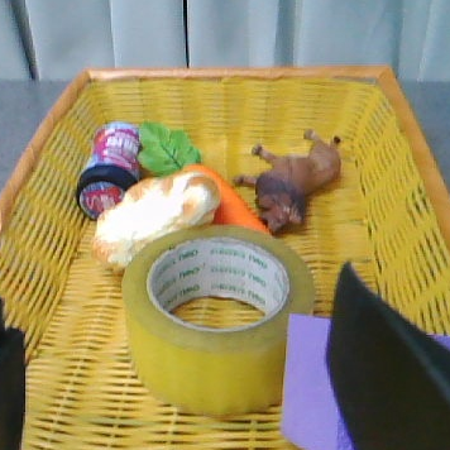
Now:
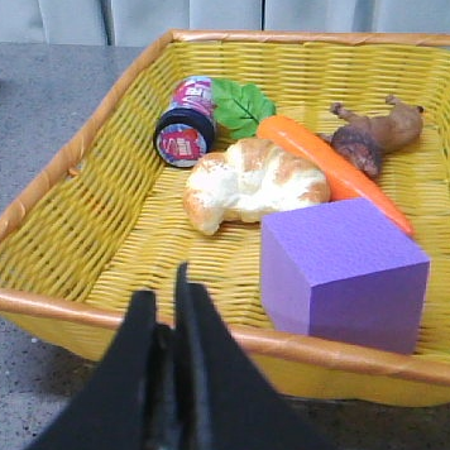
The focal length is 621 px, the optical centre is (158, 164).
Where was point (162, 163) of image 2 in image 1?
[86, 219]
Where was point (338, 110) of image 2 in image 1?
[259, 152]
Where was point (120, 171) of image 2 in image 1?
[43, 237]
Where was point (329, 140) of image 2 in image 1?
[253, 185]
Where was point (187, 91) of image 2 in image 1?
[108, 142]
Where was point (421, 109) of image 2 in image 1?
[338, 140]
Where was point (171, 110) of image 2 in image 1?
[91, 167]
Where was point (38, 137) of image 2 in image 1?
out of view
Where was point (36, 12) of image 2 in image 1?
out of view
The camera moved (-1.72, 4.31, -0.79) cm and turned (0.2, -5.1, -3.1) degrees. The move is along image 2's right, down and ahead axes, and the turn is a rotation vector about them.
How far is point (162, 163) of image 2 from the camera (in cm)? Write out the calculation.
Match in image 1: (86, 219)
Lens distortion: small
Corrected for the turn = (86, 219) rotated by (-0.2, 5.1, 3.1) degrees = (139, 218)
Disparity in y = 218 - 163 = 55 px
Pixels from centre = 218 - 164 = 54 px
Depth = (focal length × move down - pixels from centre × move ahead) / disparity = (621 × 4.31 - 54 × (-0.79)) / 55 = (2676.51 - (-42.66)) / 55 = 2719.17 / 55 = 49.4 cm
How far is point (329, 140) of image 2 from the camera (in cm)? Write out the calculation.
Match in image 1: (253, 185)
Lens distortion: small
Corrected for the turn = (253, 185) rotated by (-0.2, 5.1, 3.1) degrees = (309, 194)
Disparity in y = 194 - 140 = 54 px
Pixels from centre = 194 - 164 = 30 px
Depth = (focal length × move down - pixels from centre × move ahead) / disparity = (621 × 4.31 - 30 × (-0.79)) / 54 = (2676.51 - (-23.7)) / 54 = 2700.21 / 54 = 50.0 cm
